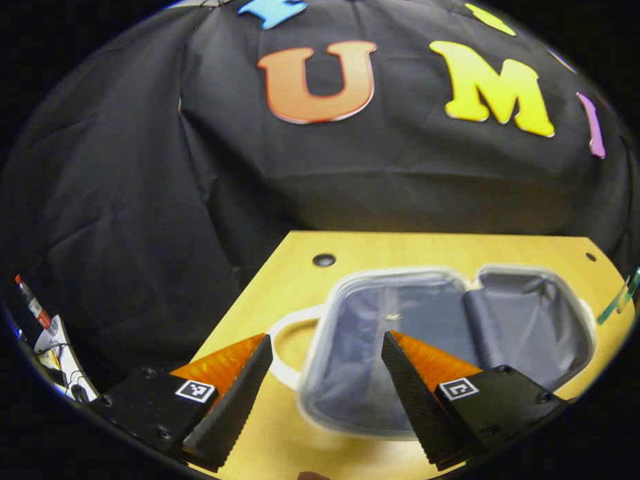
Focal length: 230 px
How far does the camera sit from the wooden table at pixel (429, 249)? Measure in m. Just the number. 0.469
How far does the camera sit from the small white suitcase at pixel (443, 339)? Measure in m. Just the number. 0.212
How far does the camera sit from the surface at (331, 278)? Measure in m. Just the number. 0.413
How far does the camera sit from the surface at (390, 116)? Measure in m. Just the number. 0.400
